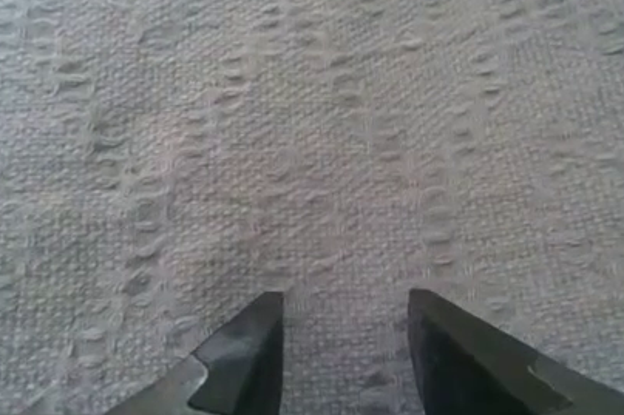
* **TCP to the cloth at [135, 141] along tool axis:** 1.3 in
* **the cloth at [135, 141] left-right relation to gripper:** left
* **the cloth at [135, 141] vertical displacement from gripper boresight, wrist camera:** up by 1.3 in
